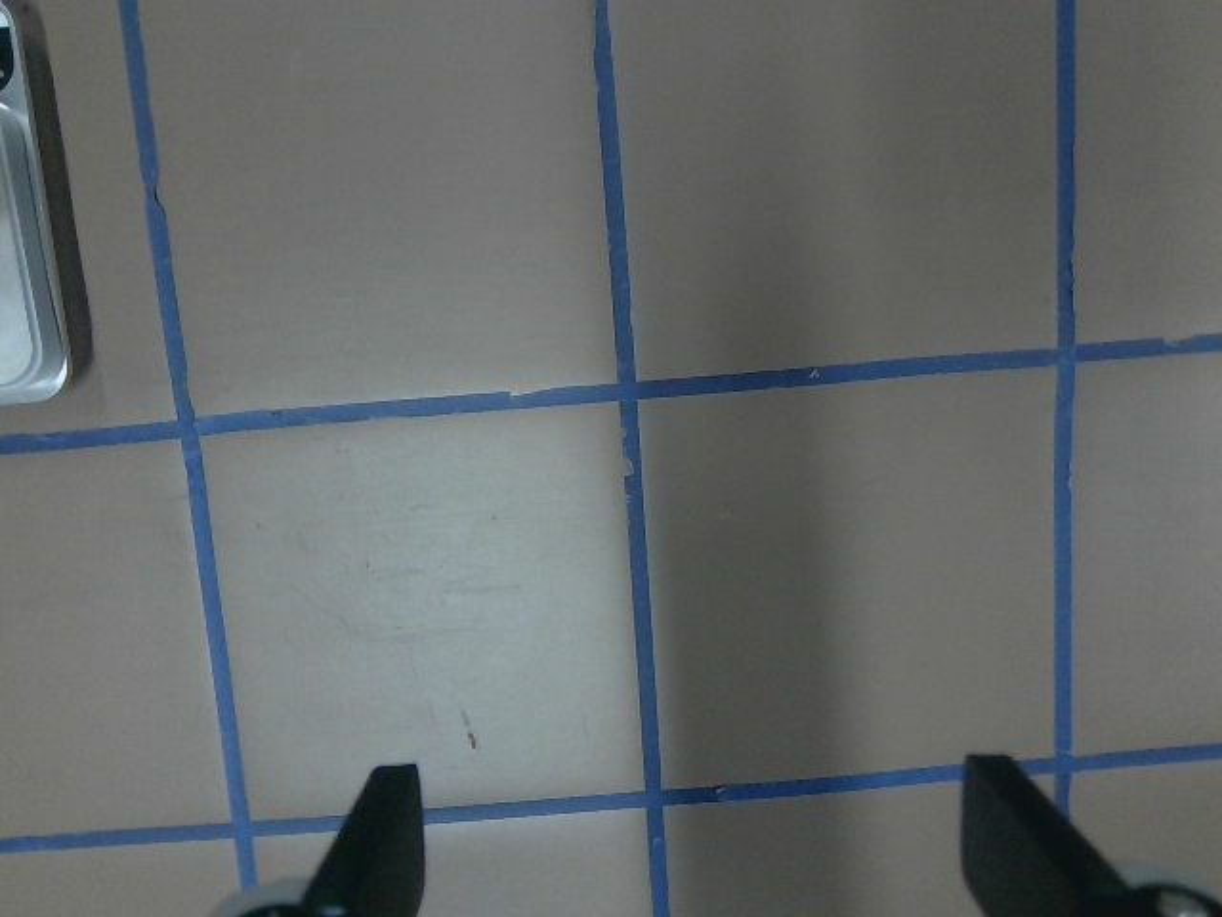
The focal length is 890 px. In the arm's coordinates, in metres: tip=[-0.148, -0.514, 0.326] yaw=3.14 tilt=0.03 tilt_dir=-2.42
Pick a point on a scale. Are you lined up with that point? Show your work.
Scale: pixel (23, 247)
Spot straight below the gripper: (629, 509)
Gap right in the image ≈ -0.297 m
Gap up in the image ≈ 0.144 m
Image right, in the arm's axes = (cos(yaw), sin(yaw)) = (cos(3.14), sin(3.14)) = (-1.000, 0.002)
Image up, in the arm's axes = (-sin(yaw), cos(yaw)) = (-0.002, -1.000)
Move = gap right · image right + gap up · image up = -0.297 · (-1.000, 0.002) + 0.144 · (-0.002, -1.000) = (0.297, -0.145) m
Target = tip + move = (-0.148, -0.514) + (0.297, -0.145) = (0.149, -0.659) m
Length of the move = √(0.297² + (-0.145)²) = 0.331 m
Lined up (within 0.02 m)? 0.331 ≥ 0.02, so no
